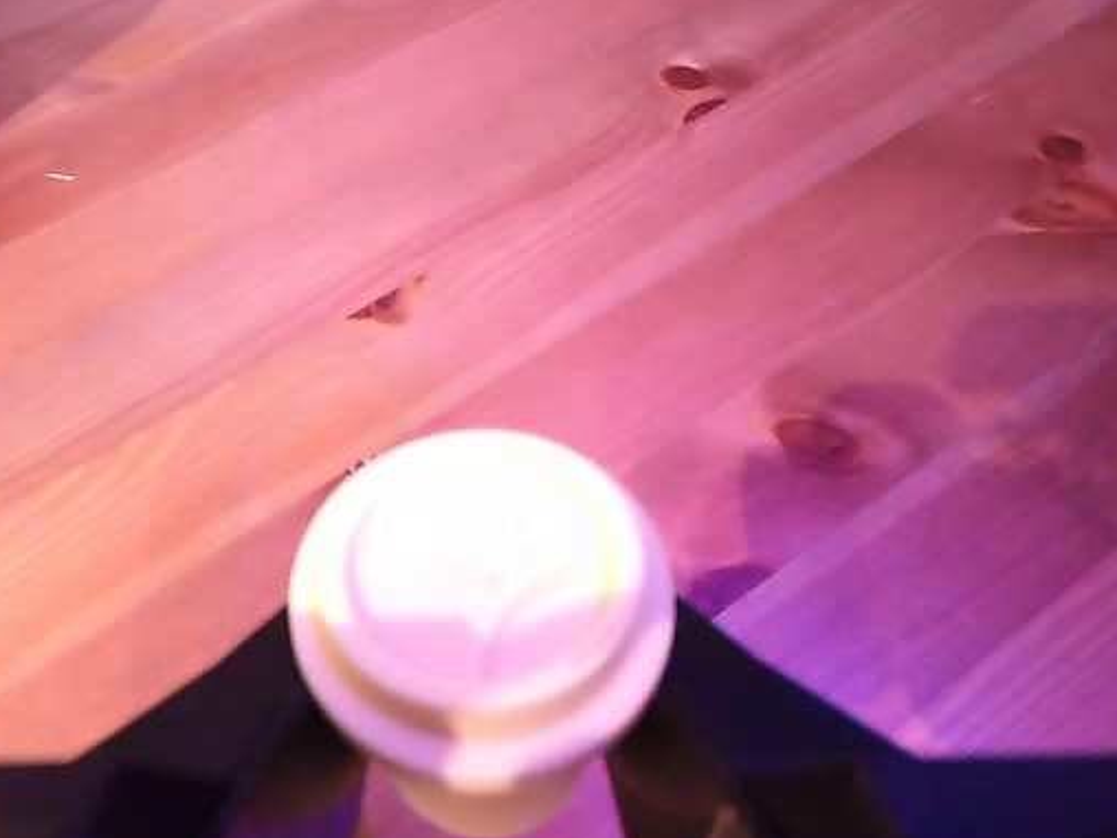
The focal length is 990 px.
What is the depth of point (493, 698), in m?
0.08
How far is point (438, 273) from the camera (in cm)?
32.6
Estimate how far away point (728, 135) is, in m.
0.35
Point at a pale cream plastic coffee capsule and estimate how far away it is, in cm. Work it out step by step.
Location: (480, 616)
Edges: (350, 739), (624, 488)
Apparent size = √((624 − 350)² + (739 − 488)²) = 372 px
Real size ≈ 3.2 cm
Depth = focal length × real size / apparent size = 990 × 3.2 / 372 = 8.5 cm
